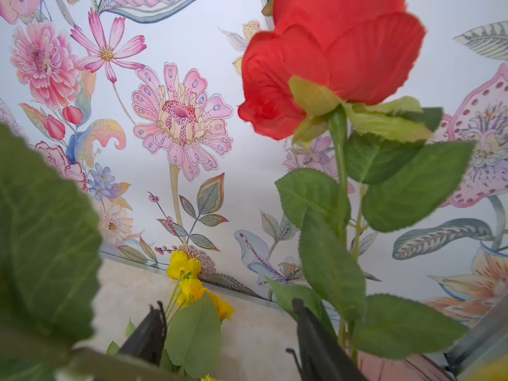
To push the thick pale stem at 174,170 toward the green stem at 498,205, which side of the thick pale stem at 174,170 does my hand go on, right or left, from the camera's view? Left.
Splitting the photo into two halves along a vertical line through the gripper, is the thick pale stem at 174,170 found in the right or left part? Left.
